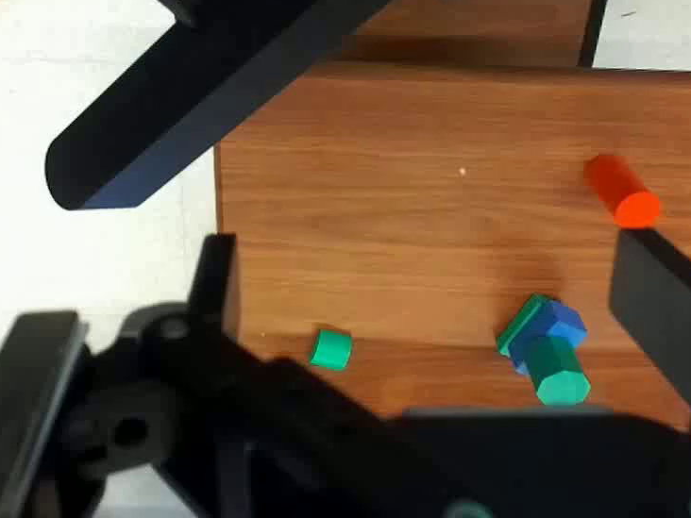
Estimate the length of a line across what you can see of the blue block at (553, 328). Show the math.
Actual span ≈ 6.6 cm
Edge pixels: (509, 351), (579, 315)
Apparent span = √((579 − 509)² + (351 − 315)²) = 79 px
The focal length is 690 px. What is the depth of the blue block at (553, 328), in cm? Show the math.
Distance = focal length × actual span / apparent span = 690 × 6.6 / 79 = 57.6 cm
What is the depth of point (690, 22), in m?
0.93
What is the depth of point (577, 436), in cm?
9.2
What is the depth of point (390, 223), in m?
0.55
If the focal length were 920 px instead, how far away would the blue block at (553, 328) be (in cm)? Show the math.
Distance = focal length × actual span / apparent span = 920 × 6.6 / 79 = 76.9 cm
